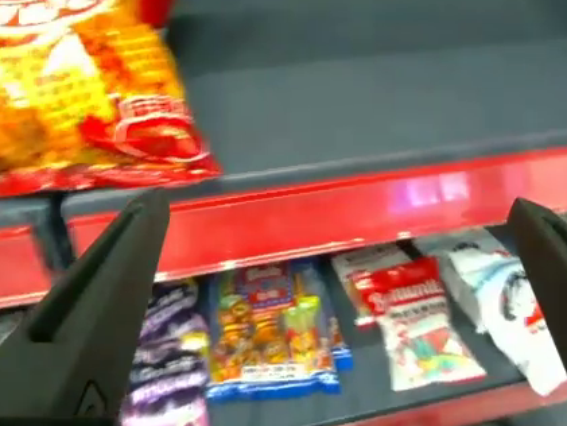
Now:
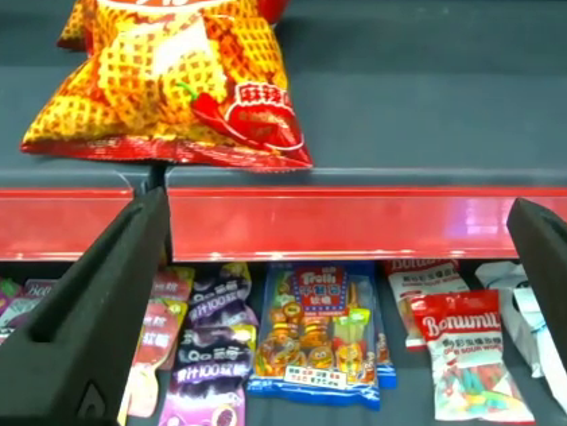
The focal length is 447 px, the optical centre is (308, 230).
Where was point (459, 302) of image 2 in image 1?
[402, 274]
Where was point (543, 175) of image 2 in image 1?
[449, 150]
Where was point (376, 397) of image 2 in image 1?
[335, 380]
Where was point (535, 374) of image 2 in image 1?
[478, 329]
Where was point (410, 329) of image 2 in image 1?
[358, 308]
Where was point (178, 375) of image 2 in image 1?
[133, 396]
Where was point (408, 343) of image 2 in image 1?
[359, 322]
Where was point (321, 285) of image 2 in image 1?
[266, 279]
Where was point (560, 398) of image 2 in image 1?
[505, 349]
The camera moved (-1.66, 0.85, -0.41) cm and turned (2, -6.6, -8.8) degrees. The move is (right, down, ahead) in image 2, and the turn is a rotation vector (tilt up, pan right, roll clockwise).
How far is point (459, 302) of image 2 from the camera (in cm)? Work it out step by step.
Same point in image 1: (402, 274)
Lens distortion: small
With the camera's turn undone = (402, 274) rotated by (-2, 6.6, 8.8) degrees = (448, 310)
Shift in x = 448 - 459 = -11 px
Pixels from centre = 448 - 308 = 140 px
Depth = (focal length * move right - pixels from centre * move ahead) / shift = (447 * (-1.66) - 140 * (-0.41)) / (-11) = (-742.02 - (-57.4)) / (-11) = -684.62 / (-11) = 62.2 cm
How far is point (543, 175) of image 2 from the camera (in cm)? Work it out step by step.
Same point in image 1: (449, 150)
Lens distortion: small
With the camera's turn undone = (449, 150) rotated by (-2, 6.6, 8.8) degrees = (517, 190)
Shift in x = 517 - 543 = -26 px
Pixels from centre = 517 - 308 = 209 px
Depth = (focal length * move right - pixels from centre * move ahead) / shift = (447 * (-1.66) - 209 * (-0.41)) / (-26) = (-742.02 - (-85.69)) / (-26) = -656.33 / (-26) = 25.2 cm
